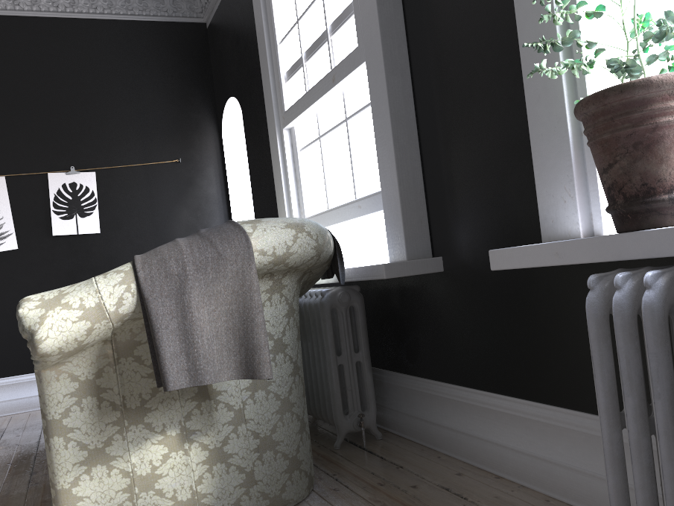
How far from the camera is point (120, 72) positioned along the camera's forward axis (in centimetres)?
637

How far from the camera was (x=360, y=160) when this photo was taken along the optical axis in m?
3.60

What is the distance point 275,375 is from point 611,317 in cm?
125

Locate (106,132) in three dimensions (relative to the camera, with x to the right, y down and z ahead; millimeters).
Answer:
(-2155, -1129, 6288)

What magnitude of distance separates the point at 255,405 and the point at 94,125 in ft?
15.0

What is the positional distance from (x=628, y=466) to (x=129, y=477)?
165 centimetres

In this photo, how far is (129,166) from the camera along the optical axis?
634 centimetres

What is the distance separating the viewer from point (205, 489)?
2376mm

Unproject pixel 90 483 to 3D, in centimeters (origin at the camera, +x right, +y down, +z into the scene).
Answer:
(-84, 78, 224)

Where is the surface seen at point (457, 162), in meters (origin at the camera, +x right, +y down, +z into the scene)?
(0.51, -0.38, 2.77)

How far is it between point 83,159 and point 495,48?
474cm

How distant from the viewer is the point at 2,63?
6001 millimetres

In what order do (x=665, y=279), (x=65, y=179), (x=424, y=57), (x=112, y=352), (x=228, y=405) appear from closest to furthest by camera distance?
(x=665, y=279) < (x=112, y=352) < (x=228, y=405) < (x=424, y=57) < (x=65, y=179)

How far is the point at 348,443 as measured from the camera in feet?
11.2

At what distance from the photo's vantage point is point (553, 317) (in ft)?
7.56

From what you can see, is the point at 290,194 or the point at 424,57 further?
the point at 290,194

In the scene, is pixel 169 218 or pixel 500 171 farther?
pixel 169 218

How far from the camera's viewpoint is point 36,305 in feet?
6.83

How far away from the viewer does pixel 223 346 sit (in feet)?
7.36

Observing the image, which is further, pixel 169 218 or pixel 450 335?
pixel 169 218

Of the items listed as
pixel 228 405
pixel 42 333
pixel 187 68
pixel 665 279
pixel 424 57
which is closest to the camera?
pixel 665 279

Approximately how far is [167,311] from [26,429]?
355 cm

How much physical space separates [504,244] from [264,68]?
2.70m
